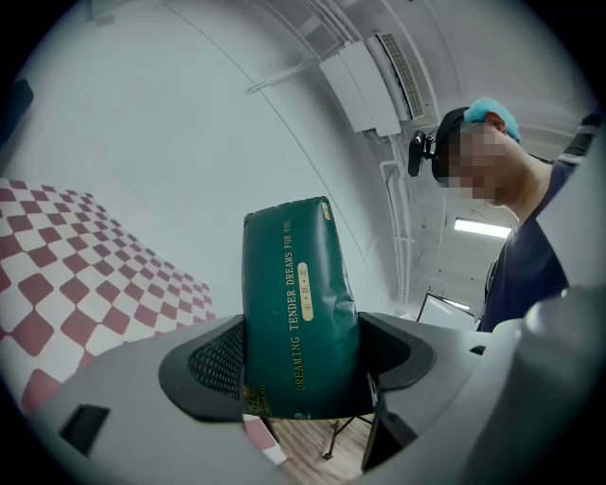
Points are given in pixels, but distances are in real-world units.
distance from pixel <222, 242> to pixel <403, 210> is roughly 2.2 meters
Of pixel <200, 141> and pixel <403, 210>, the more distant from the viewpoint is pixel <403, 210>.
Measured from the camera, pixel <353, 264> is 2.1 meters away.
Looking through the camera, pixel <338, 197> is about 1.6 meters away.
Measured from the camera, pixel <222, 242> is 0.9 meters away.
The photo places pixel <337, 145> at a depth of 1.5 meters.
